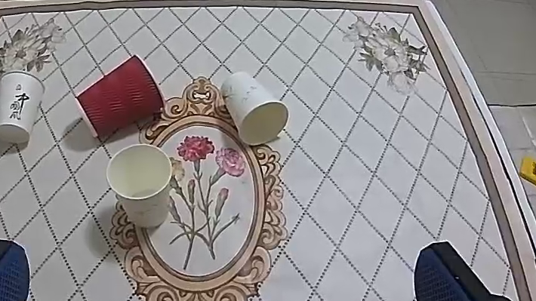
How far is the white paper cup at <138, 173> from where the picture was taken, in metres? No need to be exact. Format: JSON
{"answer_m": 0.52}
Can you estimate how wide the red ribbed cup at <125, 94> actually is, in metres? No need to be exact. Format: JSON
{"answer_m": 0.10}
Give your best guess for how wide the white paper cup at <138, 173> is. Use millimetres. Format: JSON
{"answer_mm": 68}
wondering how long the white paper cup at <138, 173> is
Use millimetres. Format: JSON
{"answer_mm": 98}
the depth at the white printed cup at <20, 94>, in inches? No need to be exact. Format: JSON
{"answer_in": 24}
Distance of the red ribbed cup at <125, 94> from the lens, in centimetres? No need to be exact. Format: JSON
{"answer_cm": 61}
